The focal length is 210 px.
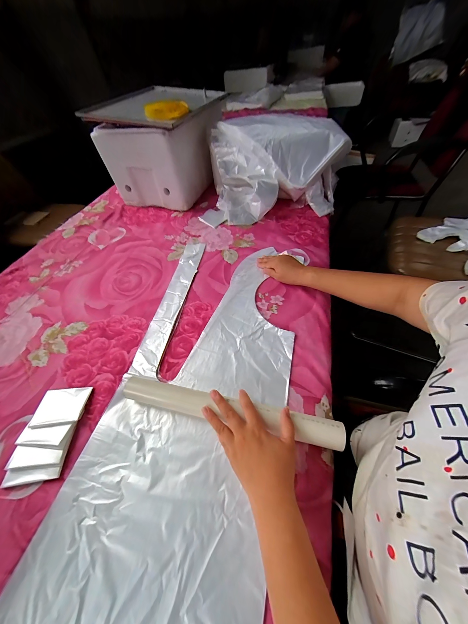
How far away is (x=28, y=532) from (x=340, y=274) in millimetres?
652

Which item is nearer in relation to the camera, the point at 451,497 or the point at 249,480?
the point at 451,497

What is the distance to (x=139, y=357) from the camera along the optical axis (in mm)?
430

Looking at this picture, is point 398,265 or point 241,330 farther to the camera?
point 398,265

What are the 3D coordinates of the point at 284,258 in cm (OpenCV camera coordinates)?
(12.5, -13.2, 51.6)

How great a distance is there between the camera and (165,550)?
0.886ft

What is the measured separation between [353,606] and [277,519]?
159 millimetres

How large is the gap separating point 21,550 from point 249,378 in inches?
15.14

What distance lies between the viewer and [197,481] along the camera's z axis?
0.31m

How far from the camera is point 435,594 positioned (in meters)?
0.15

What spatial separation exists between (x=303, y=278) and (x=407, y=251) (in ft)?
2.03

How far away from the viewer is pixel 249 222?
685mm

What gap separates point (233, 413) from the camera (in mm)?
311

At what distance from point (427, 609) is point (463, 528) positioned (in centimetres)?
6.2

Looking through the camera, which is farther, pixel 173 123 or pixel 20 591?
pixel 173 123

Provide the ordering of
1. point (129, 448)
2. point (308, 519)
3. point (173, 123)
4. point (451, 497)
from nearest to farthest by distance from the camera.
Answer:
point (451, 497) → point (308, 519) → point (129, 448) → point (173, 123)

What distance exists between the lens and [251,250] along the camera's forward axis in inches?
24.10

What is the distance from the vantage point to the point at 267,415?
1.059 feet

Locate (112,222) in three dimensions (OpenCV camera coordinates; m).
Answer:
(-0.435, -0.319, 0.744)

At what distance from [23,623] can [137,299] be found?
488mm

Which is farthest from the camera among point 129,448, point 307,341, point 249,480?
point 307,341

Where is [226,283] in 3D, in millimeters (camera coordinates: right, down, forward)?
(-19, -74, 547)

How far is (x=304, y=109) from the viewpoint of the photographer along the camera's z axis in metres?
1.58
